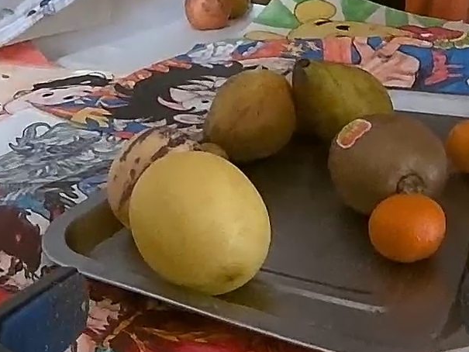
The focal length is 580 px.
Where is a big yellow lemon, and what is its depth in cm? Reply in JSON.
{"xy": [201, 221], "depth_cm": 21.3}
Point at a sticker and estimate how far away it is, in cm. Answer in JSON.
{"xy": [353, 133], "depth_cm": 28.2}
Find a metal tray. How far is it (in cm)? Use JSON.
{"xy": [346, 281], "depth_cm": 23.8}
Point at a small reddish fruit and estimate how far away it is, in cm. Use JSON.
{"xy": [208, 6], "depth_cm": 74.2}
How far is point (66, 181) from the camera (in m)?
0.328
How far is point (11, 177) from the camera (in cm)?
33.8
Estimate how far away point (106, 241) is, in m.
0.272
